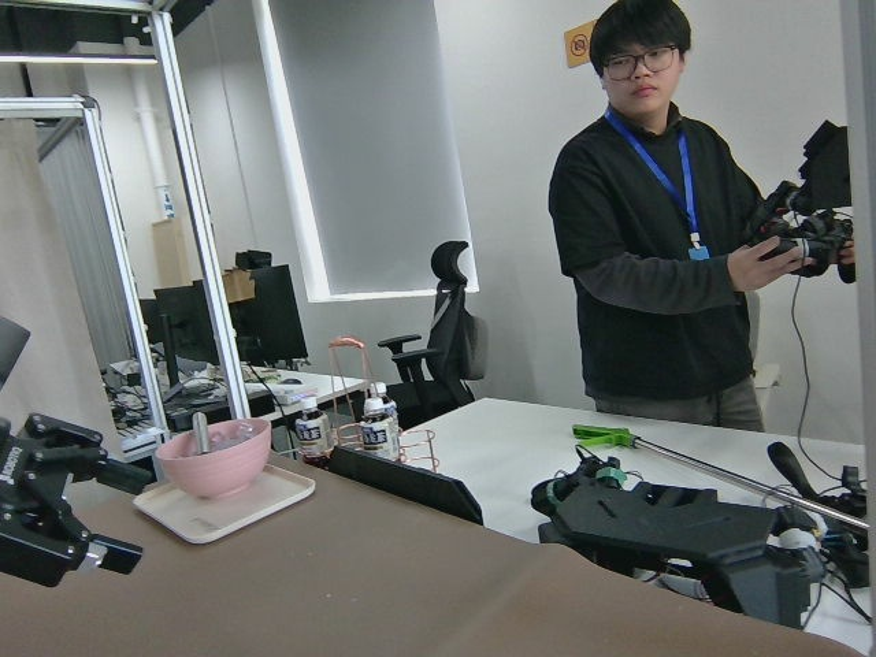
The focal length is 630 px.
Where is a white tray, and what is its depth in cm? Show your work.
Position in the image: (196, 519)
Edge pixels: (156, 519), (314, 489)
Size in pixels = sqrt((314 - 156)^2 + (519 - 489)^2) = 161 px
Real size: about 21.8 cm
Depth = focal length * real size / size in pixels = 630 * 21.8 / 161 = 85.3 cm
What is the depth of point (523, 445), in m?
1.152
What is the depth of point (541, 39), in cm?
249.2
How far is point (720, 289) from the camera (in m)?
1.039
